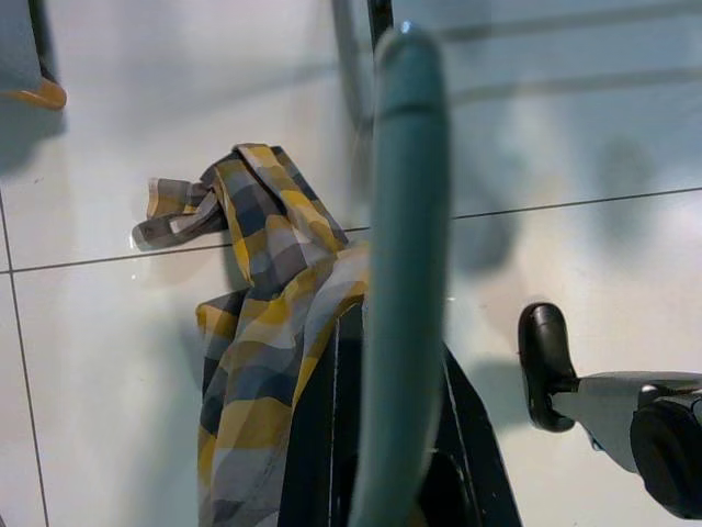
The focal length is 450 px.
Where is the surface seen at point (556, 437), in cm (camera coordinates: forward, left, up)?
(68.4, -31.1, -27.1)

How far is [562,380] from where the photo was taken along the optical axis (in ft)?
2.089

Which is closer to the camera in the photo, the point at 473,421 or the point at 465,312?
the point at 473,421

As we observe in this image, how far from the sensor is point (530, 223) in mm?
681

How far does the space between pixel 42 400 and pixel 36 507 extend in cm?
16.0

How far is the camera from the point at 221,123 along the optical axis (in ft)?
2.194

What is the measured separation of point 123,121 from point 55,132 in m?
0.102

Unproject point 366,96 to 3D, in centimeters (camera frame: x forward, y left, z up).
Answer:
(67.0, -1.7, 25.1)

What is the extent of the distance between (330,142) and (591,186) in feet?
1.337

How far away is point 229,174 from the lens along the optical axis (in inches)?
22.78

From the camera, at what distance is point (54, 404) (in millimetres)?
673

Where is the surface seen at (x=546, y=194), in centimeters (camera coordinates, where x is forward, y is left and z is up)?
(68.1, -29.3, 10.4)

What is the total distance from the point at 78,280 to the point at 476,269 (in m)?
0.605

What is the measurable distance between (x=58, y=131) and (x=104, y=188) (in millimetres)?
108

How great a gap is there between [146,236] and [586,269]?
25.63 inches

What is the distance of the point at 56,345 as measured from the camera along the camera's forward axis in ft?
2.200

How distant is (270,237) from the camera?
490 millimetres

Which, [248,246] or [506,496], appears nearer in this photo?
[506,496]

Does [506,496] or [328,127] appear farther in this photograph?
[328,127]

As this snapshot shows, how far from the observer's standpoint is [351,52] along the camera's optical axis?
0.664m

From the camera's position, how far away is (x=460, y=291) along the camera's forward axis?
679mm
